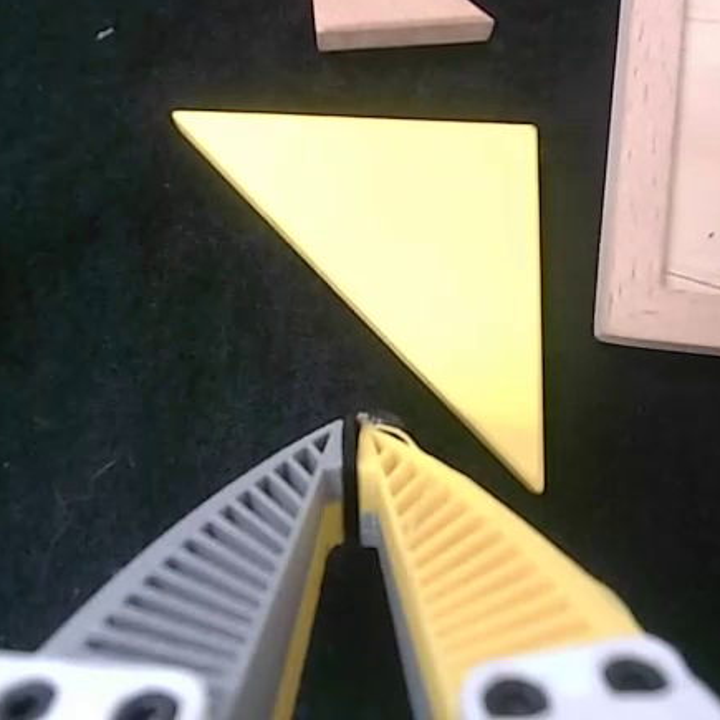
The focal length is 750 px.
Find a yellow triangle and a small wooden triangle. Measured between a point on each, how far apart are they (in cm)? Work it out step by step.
Yellow triangle: pixel (408, 257), depth ≈ 14.1 cm
Small wooden triangle: pixel (383, 0), depth ≈ 14.8 cm
Gap across the image ≈ 5.1 cm
Depth gap = 14.8 - 14.1 = 0.7 cm
Distance = sqrt(gap across the image^2 + depth gap^2) = sqrt(5.1^2 + 0.7^2) = 5.1 cm
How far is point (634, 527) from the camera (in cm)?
13.7
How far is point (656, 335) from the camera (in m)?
0.14
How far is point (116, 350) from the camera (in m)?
0.14
